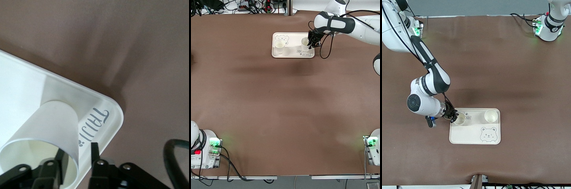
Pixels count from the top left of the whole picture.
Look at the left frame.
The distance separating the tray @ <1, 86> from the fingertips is 0.130 m.
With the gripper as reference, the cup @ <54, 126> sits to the left.
